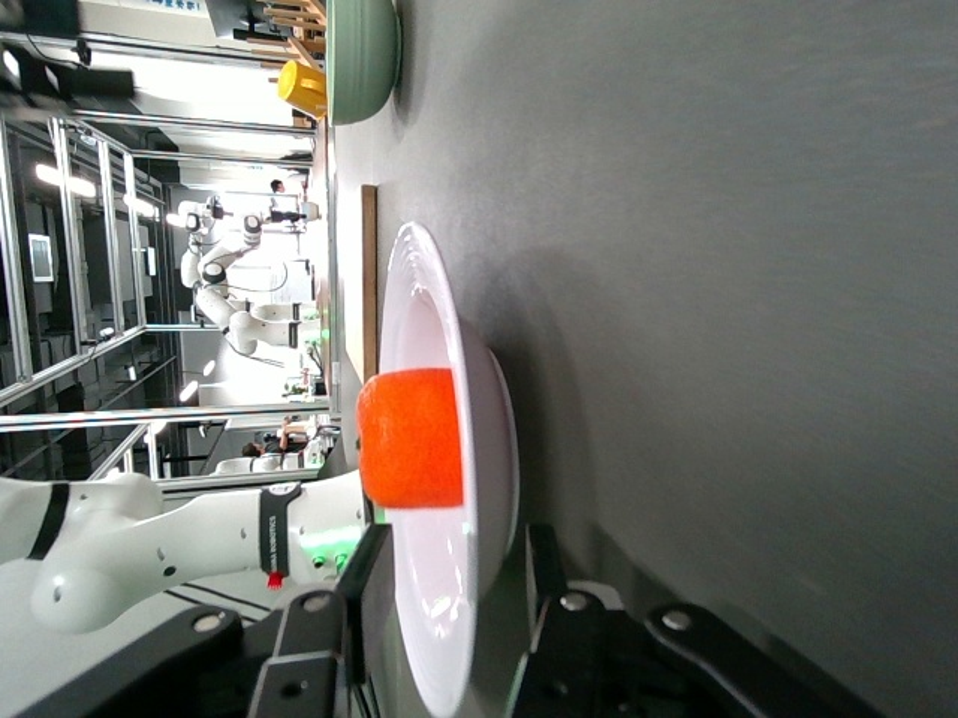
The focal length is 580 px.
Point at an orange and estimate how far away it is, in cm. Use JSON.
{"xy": [412, 437], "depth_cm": 23.4}
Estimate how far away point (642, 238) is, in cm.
14.4
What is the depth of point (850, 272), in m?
0.089
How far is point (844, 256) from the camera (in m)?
0.090
